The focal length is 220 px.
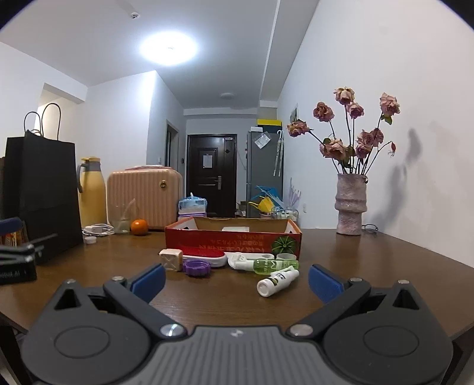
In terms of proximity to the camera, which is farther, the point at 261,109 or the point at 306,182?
the point at 261,109

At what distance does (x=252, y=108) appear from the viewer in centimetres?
457.1

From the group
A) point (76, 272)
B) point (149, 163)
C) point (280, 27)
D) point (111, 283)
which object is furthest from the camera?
point (149, 163)

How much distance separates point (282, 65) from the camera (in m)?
2.41

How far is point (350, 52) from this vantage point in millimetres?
923

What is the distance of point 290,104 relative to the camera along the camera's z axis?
8.918ft

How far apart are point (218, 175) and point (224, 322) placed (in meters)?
4.96

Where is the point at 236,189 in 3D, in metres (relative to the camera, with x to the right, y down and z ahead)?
(-0.039, -0.542, 5.112)

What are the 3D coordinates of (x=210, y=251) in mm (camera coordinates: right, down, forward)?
(-64, 86, 495)

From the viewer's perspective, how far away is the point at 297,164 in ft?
8.09

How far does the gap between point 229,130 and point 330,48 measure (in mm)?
3946

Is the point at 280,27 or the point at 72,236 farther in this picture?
the point at 280,27

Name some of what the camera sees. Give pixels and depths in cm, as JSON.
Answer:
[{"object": "smooth round orange fruit", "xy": [140, 226], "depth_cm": 72.1}, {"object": "shallow red printed cardboard box", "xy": [234, 240], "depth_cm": 50.7}, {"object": "dark label", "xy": [276, 282], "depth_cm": 34.1}, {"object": "purple ribbed round lid", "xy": [196, 267], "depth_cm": 40.8}]

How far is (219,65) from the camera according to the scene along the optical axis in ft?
8.87

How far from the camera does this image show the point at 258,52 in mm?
2349

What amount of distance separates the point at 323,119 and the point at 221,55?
258.7 cm

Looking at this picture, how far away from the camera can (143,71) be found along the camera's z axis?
268.7cm

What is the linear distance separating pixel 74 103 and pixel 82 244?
3.86 metres
